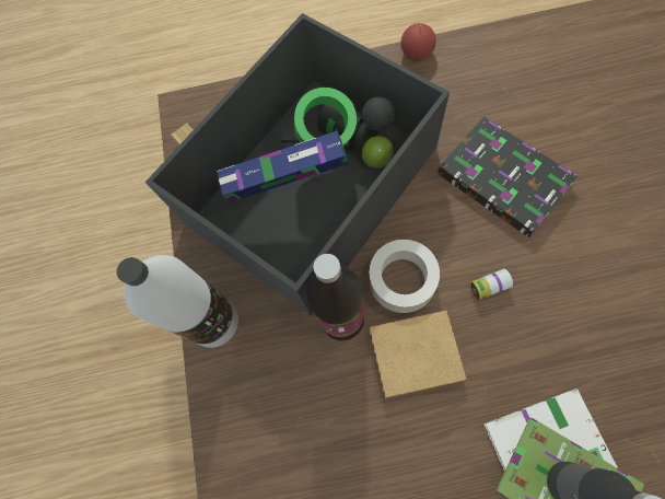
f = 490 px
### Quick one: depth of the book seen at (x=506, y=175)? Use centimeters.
87

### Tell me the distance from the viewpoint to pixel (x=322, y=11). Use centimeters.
188

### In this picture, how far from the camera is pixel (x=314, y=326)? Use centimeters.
83

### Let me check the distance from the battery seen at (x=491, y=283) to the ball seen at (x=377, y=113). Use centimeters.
34

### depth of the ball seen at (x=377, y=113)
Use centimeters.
81

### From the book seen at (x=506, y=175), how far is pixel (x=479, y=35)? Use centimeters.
35

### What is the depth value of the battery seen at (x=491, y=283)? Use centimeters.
80

